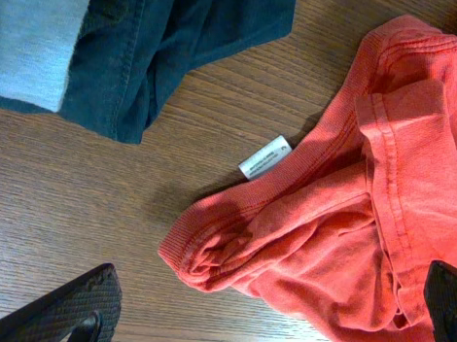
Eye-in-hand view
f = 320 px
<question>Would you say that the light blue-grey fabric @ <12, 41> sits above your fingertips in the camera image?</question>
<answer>Yes.</answer>
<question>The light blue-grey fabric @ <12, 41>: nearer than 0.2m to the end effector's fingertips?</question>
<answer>Yes.</answer>
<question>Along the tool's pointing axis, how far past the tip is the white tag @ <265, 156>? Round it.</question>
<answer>11cm in the pointing direction.</answer>
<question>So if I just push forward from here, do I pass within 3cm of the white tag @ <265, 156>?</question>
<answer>Yes.</answer>
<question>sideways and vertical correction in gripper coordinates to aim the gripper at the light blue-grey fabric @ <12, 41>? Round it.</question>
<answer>Move the gripper 8cm left and 6cm up.</answer>
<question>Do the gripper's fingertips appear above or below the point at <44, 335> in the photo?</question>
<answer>In the photo, the gripper's fingertips are above the point at <44, 335>.</answer>
